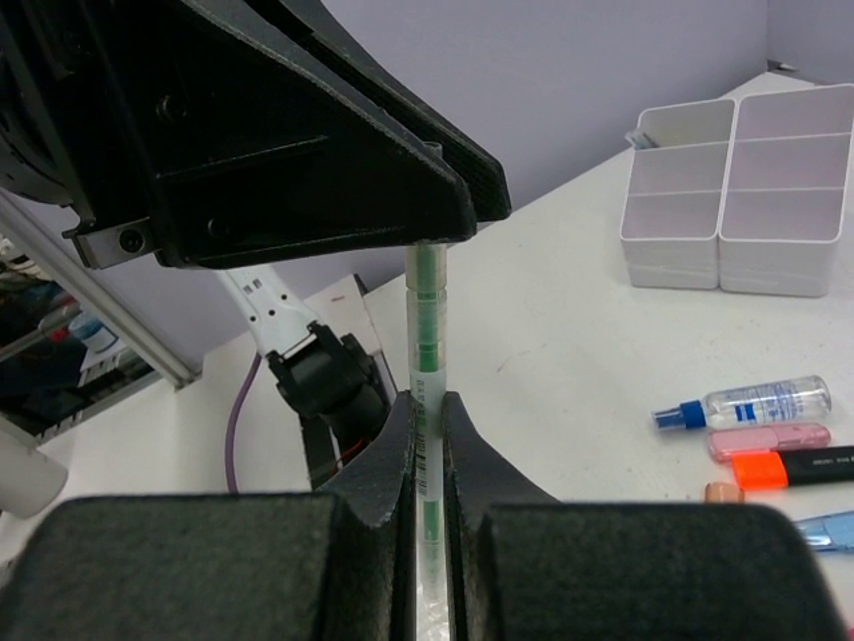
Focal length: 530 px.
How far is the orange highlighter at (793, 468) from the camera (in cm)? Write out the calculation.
True span ≈ 2.6 cm
Edges: (792, 450), (795, 486)
Span in the image = √((795 − 792)² + (486 − 450)²) = 36 px
Distance from the camera = focal length × true span ÷ span in the image = 530 × 2.6 ÷ 36 = 38.3 cm
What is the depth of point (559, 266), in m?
0.664
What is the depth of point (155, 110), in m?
0.119
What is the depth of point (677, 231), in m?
0.559
